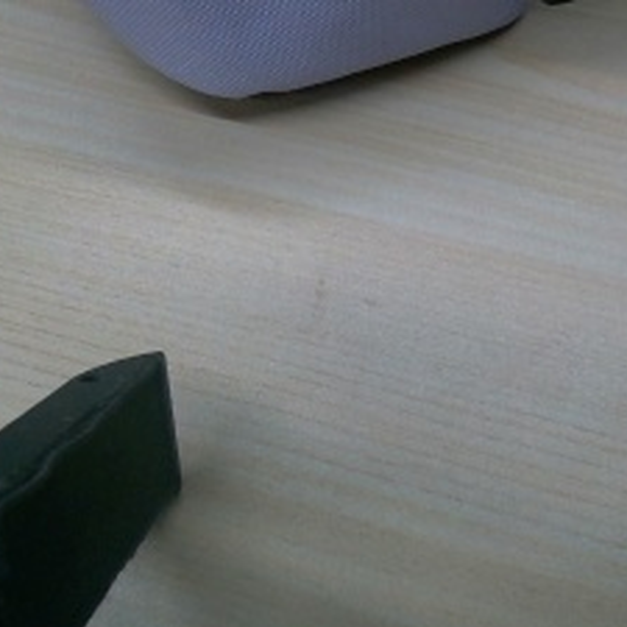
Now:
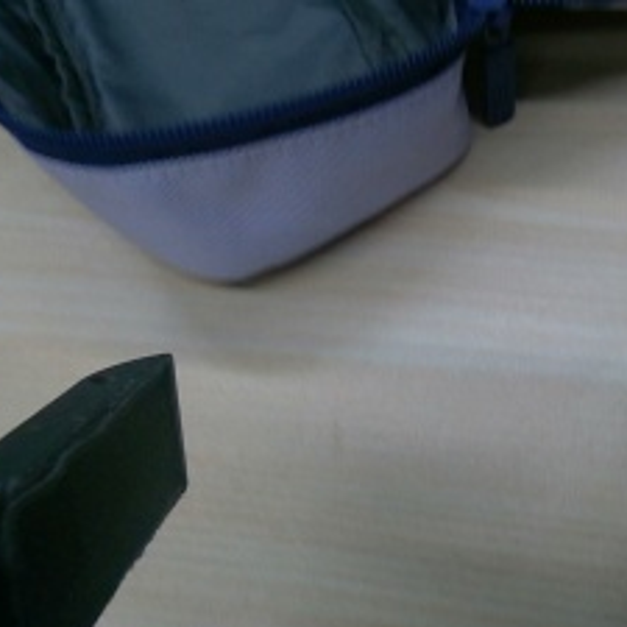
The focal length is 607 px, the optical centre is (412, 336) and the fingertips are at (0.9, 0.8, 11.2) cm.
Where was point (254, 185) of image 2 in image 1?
out of view
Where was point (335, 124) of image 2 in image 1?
out of view
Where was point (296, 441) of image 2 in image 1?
[270, 292]
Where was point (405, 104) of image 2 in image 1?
out of view
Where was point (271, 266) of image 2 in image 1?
[271, 91]
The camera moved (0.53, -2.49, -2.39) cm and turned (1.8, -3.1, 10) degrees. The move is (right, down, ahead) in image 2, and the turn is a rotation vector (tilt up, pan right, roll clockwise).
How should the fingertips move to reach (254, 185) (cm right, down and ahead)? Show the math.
Same point in image 1: out of view, so can't triangulate
Depth by eye ≈ 13.5 cm
Right of the camera = (x − centre x) × depth ÷ focal length = (254 − 412) × 13.5 ÷ 607 = -3.5 cm
Down from the camera = (y − centre y) × depth ÷ focal length = (185 − 336) × 13.5 ÷ 607 = -3.4 cm
From the fingertips = (right, down, depth) − fingertips = (-3.5, -3.4, 13.5) − (0.9, 0.8, 11.2) = (-4.4, -4.2, 2.3) cm
Between the fingers? no
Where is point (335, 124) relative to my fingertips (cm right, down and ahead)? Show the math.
Same point in image 1: out of view, so can't triangulate
Depth by eye ≈ 13.3 cm
Right of the camera = (x − centre x) × depth ÷ focal length = (335 − 412) × 13.3 ÷ 607 = -1.7 cm
Down from the camera = (y − centre y) × depth ÷ focal length = (124 − 336) × 13.3 ÷ 607 = -4.6 cm
From the fingertips = (right, down, depth) − fingertips = (-1.7, -4.6, 13.3) − (0.9, 0.8, 11.2) = (-2.6, -5.4, 2.1) cm
Between the fingers? no
